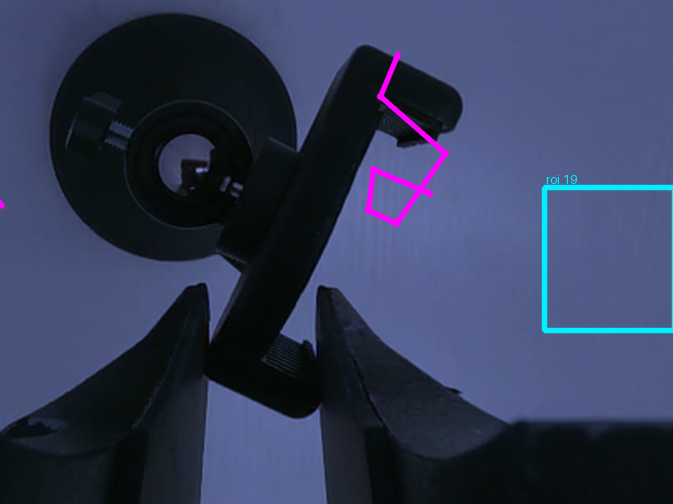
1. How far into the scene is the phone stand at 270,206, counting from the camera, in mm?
125
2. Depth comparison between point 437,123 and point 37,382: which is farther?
point 37,382
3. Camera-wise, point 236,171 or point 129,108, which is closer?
point 236,171
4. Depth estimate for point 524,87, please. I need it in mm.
337
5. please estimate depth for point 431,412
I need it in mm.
80
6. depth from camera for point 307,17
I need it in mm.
306
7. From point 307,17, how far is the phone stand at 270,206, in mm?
209
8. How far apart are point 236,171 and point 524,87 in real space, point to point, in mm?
246
